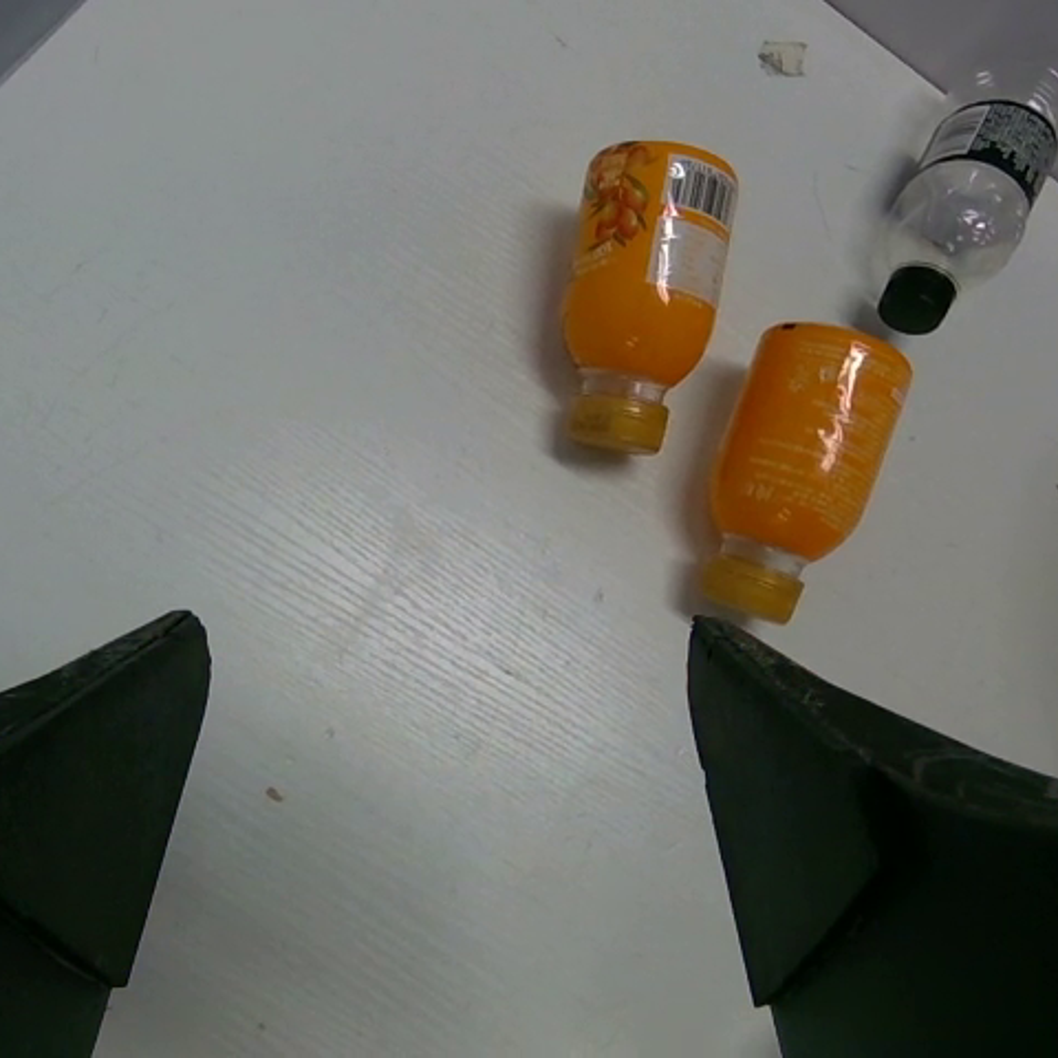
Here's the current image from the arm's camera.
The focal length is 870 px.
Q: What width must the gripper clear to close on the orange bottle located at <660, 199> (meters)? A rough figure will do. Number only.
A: 0.06
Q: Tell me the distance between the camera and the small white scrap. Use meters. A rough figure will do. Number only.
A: 0.45
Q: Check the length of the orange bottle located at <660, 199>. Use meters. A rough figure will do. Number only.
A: 0.12
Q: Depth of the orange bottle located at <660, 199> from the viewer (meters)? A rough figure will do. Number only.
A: 0.33
